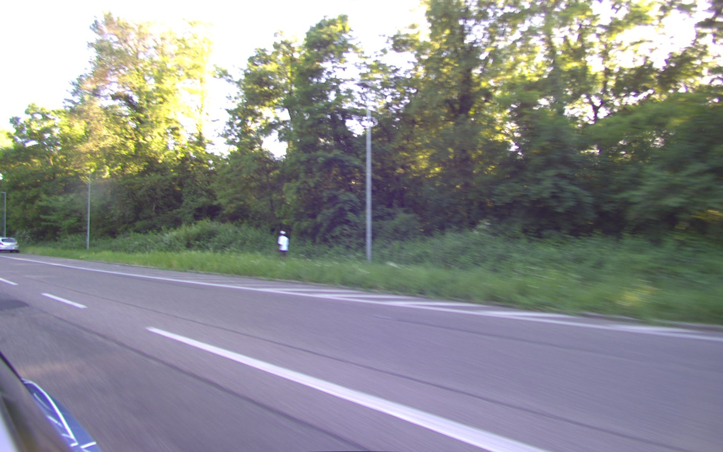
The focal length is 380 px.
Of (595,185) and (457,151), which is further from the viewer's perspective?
(457,151)

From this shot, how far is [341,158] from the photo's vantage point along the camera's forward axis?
67.8 feet

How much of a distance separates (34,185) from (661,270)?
6686 centimetres

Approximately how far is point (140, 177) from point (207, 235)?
1750 cm

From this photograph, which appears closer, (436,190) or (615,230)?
(615,230)

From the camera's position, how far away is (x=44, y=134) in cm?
4946

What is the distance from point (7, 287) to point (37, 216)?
162 feet

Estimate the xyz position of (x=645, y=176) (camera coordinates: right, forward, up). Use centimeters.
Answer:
(1078, 1395, 175)

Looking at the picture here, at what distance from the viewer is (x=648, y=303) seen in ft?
23.6

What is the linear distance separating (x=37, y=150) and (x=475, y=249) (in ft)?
191

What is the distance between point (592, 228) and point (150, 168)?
40095 millimetres

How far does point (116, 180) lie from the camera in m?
36.1

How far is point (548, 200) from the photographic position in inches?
715

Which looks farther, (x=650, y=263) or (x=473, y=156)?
(x=473, y=156)

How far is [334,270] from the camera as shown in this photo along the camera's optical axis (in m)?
12.7

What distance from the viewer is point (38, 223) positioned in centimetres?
5186

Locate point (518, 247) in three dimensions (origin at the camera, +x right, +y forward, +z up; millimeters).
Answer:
(6033, 13939, -808)

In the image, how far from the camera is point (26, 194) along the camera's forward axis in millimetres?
49976

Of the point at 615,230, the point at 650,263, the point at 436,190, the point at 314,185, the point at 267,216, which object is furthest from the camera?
the point at 267,216

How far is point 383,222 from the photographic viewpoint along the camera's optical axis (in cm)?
2143

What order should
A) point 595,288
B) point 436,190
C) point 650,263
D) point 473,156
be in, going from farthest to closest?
point 473,156
point 436,190
point 650,263
point 595,288

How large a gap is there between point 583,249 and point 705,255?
3085mm

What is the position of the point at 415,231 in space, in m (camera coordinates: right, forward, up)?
(3.08, 19.27, -0.33)
